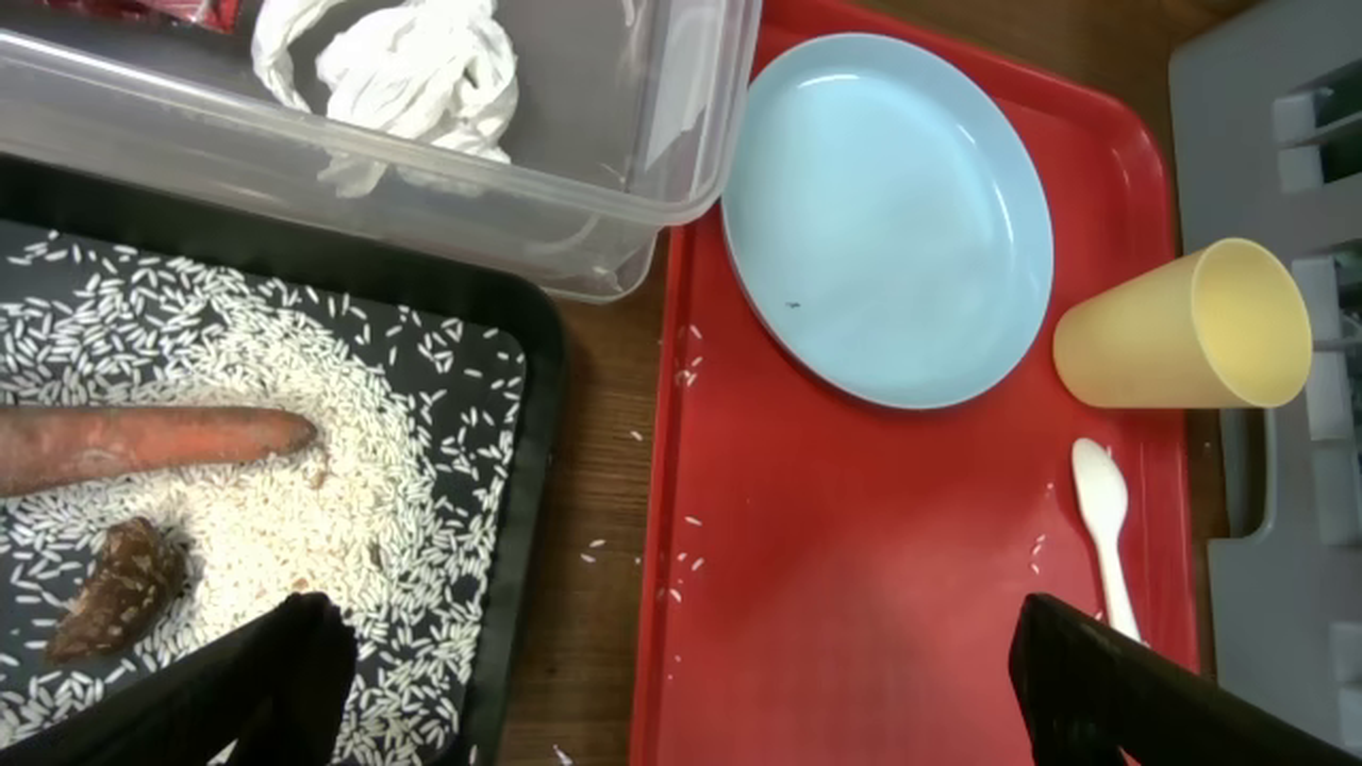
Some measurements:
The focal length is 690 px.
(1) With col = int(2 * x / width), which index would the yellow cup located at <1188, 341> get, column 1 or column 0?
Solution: column 1
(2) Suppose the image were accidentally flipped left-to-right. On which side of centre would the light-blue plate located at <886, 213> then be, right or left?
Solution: left
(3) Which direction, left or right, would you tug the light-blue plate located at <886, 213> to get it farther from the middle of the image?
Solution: right
